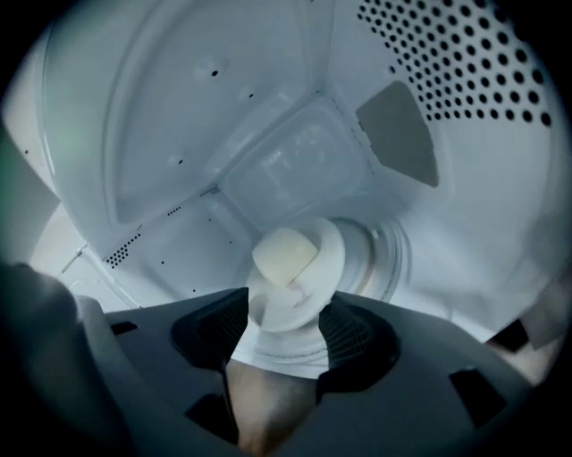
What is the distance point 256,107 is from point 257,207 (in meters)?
0.204

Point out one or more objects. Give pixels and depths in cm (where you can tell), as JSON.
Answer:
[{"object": "round turntable hub", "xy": [380, 253], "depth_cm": 11.2}, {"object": "small white dish", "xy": [315, 290]}]

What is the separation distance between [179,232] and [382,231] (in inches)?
11.34

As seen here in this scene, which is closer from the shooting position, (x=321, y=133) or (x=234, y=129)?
(x=234, y=129)

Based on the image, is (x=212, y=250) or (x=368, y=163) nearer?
(x=368, y=163)

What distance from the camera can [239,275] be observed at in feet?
0.789

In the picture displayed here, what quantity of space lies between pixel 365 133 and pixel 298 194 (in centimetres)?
16.6

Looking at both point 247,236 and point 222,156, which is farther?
point 247,236

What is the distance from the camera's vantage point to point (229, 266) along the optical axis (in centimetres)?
24.7

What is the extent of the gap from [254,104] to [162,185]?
15.6 cm

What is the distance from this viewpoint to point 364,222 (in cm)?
16.0

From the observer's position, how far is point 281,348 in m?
0.093

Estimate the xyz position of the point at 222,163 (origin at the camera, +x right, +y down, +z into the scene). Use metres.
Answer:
(-0.116, -0.117, 0.228)

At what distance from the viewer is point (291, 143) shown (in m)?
0.227

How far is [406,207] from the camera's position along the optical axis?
0.391 feet

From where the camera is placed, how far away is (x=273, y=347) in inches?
3.83

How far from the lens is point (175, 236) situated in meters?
0.182

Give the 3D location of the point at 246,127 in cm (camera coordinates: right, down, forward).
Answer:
(-5.9, -15.1, 17.5)
